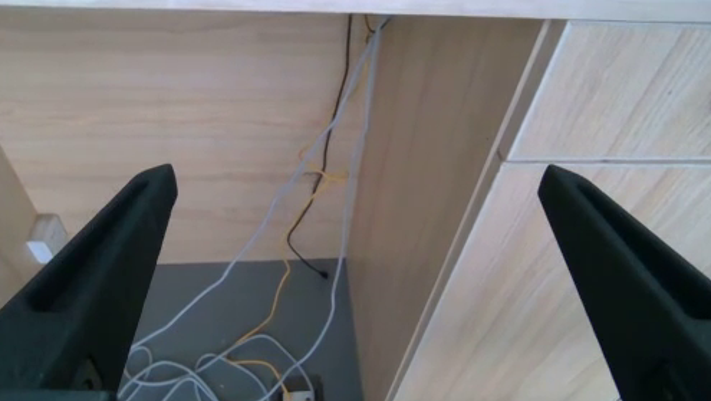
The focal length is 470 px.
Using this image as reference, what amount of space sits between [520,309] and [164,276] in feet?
3.18

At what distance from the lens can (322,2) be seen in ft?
0.88

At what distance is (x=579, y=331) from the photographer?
685mm

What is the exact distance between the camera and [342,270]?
1.32 meters

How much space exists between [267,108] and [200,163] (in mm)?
213

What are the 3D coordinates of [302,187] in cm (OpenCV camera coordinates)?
(-12.4, -2.9, 112.5)

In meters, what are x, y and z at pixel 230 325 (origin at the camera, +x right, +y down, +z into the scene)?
(-0.315, 0.317, 1.196)

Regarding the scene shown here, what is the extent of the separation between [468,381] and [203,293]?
0.74 m

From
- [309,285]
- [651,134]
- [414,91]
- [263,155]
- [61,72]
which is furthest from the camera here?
[309,285]

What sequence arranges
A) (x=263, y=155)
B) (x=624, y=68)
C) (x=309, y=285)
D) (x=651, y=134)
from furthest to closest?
(x=309, y=285) → (x=263, y=155) → (x=651, y=134) → (x=624, y=68)

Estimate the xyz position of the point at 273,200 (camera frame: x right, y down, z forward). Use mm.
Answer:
(-196, 1, 1148)

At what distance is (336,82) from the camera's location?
928 millimetres

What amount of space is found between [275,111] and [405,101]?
0.36 meters

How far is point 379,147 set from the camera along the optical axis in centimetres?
86.6

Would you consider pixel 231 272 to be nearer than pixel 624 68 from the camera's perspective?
No

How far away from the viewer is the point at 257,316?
1.22m

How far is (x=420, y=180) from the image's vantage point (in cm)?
62.8

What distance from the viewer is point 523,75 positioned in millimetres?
362

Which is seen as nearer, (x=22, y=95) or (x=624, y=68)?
(x=624, y=68)

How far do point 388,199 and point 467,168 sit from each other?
0.35 m

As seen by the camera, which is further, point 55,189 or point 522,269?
point 55,189

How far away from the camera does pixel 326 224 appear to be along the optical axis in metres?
1.23

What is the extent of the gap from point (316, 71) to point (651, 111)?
0.62 m
